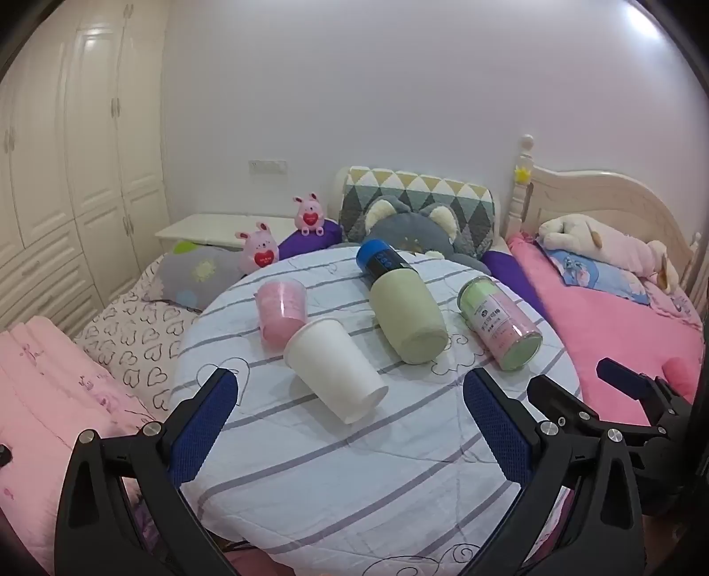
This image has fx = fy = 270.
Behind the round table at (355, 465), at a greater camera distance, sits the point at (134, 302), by 84.6cm.
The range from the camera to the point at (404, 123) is 106.3cm.
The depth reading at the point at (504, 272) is 83.9cm.
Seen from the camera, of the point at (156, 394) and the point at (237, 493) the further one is the point at (156, 394).
